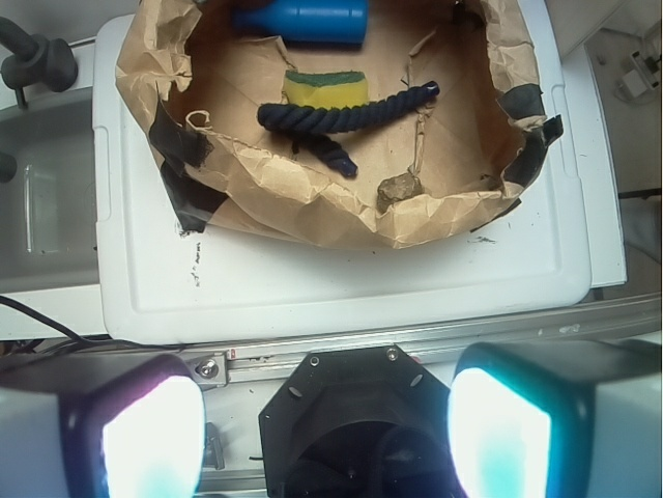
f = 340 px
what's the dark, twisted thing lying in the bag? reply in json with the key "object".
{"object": "rope"}
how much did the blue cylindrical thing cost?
can't tell from the photo
Estimate how far from the lens the rock @ (x=399, y=189) is. Measure in metres. No need to be exact.
0.26
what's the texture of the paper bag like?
it's crinkled and creased all over.
Compute the norm of the vector from the surface at (x=165, y=109) to the surface at (x=426, y=30). Measure in metres. No need to be exact.
0.23
Could you estimate how far the surface at (x=34, y=131) is from the camera (metres)? No need to be exact.
0.31
what depth is the surface at (x=621, y=167) at
Measure in metres. No need to be exact.
0.29
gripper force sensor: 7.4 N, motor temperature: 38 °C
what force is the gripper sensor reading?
the gripper force sensor reads 7.4 N.
